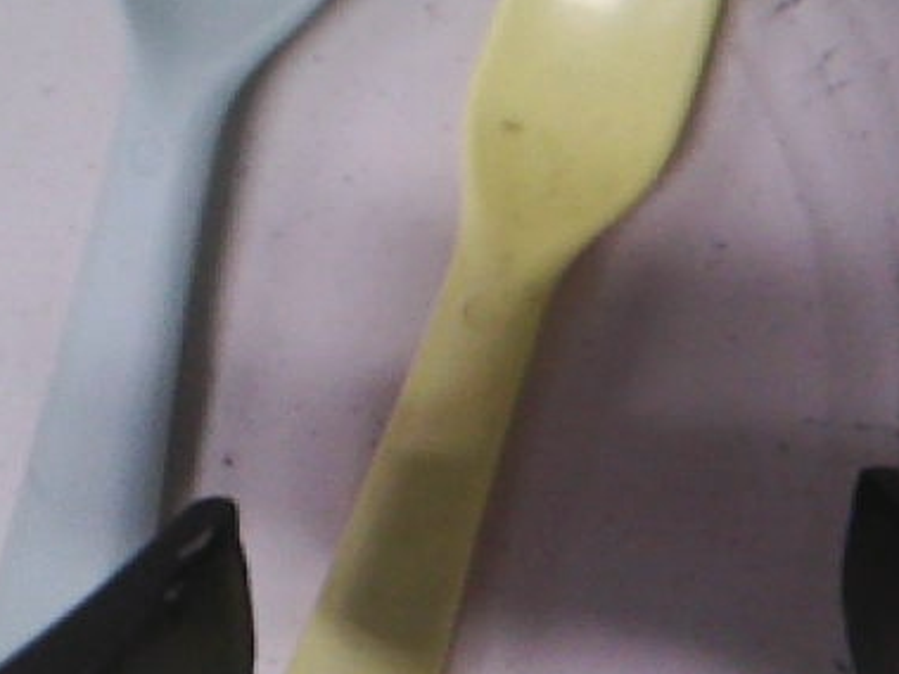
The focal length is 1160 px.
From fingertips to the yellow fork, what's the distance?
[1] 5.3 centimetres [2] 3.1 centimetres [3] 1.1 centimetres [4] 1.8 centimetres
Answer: 1
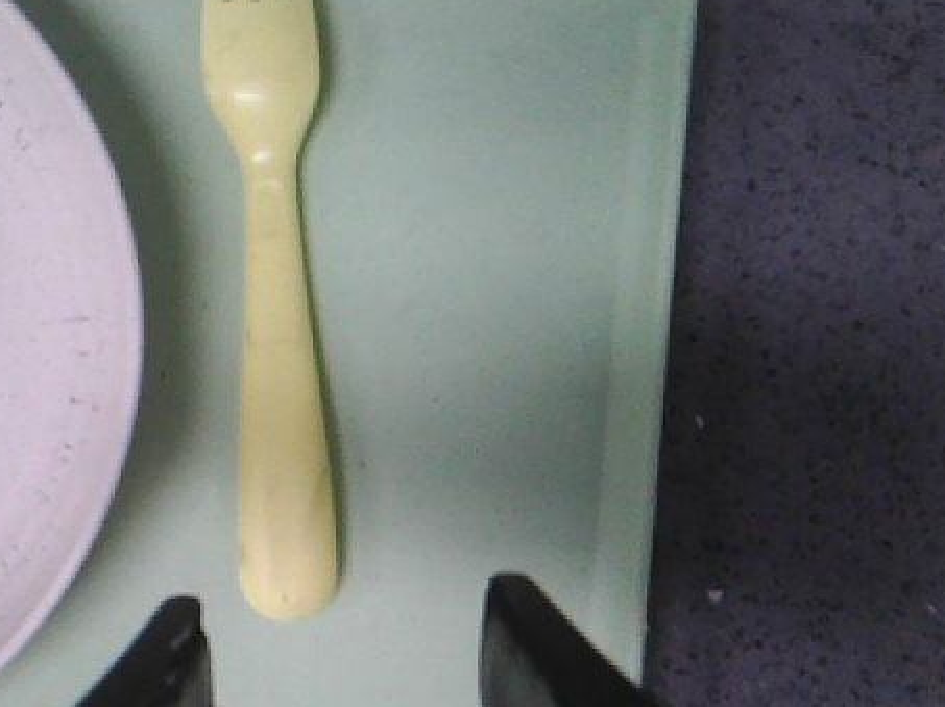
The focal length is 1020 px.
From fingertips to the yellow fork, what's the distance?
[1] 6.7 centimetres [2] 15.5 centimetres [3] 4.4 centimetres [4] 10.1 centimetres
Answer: 2
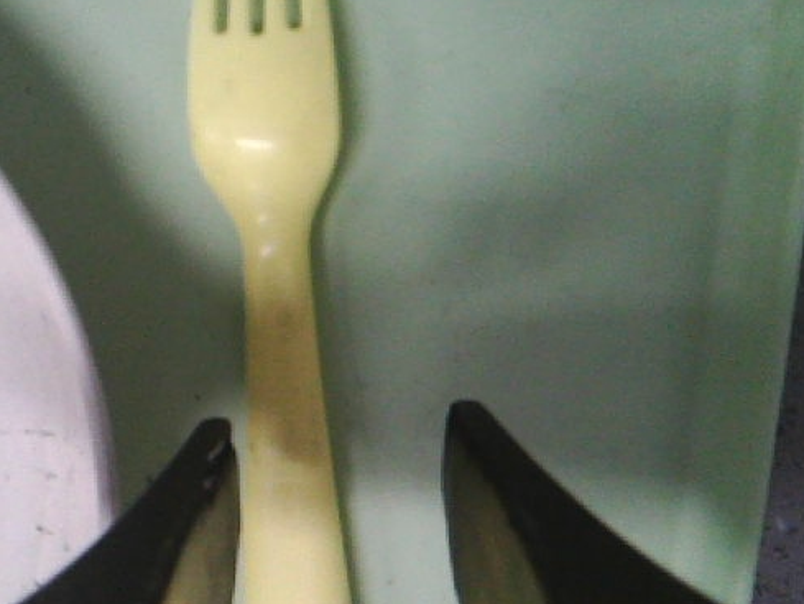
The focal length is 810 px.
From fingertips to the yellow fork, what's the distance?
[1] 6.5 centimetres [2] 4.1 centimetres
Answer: 1
